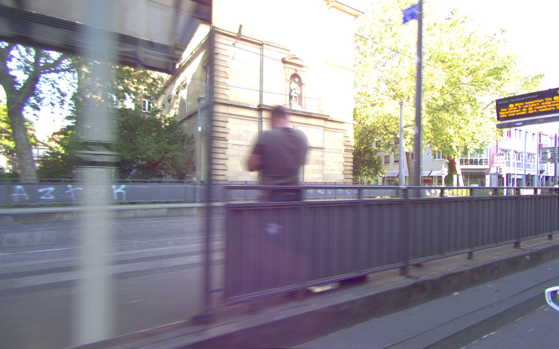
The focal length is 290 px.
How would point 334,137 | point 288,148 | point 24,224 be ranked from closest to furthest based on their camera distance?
point 288,148 < point 24,224 < point 334,137

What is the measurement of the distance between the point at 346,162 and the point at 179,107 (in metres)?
15.5

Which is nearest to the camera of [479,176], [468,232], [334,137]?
[468,232]

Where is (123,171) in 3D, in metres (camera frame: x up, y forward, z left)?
(0.39, 20.49, 11.32)

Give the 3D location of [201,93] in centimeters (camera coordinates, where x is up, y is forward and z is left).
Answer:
(58, 209, 58)

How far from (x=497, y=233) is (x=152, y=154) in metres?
19.2

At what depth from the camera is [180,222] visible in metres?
8.33

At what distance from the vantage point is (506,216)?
4.58 metres

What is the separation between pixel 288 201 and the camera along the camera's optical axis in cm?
239

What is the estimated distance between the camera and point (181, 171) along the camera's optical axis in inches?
930

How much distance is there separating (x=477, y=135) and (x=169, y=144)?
103 ft

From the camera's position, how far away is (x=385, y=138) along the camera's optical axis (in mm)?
34081

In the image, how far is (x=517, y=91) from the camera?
7288 millimetres

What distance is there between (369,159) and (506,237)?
34.4 m

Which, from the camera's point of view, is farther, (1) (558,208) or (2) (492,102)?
(2) (492,102)

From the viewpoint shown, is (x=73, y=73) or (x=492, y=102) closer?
(x=73, y=73)

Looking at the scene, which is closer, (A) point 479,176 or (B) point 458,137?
(B) point 458,137

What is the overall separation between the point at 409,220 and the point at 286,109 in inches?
74.8

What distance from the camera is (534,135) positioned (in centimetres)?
4698

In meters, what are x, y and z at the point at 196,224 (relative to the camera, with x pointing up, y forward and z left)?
(-1.28, 7.94, 2.35)

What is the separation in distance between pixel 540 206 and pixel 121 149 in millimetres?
21106

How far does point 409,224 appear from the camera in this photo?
3244 millimetres

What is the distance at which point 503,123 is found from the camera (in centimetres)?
788
